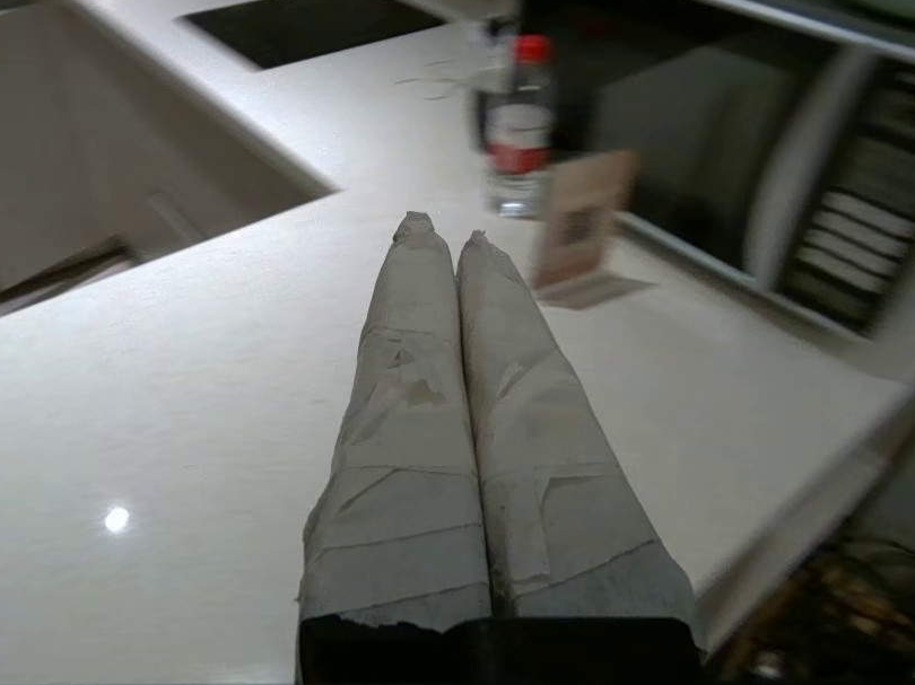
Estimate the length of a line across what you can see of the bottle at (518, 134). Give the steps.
True span ≈ 19.6 cm
Endpoints: (514, 215), (524, 35)
Span in the image = √((524 - 514)² + (215 - 35)²) = 180 px
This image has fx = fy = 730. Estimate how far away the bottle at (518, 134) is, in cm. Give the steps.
Distance from the camera = focal length × true span / span in the image = 730 × 19.6 / 180 = 79.5 cm
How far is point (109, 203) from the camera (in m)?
1.812
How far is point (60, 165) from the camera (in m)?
1.704
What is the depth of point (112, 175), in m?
1.698
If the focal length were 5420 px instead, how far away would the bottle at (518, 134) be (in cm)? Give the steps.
Distance from the camera = focal length × true span / span in the image = 5420 × 19.6 / 180 = 590.2 cm
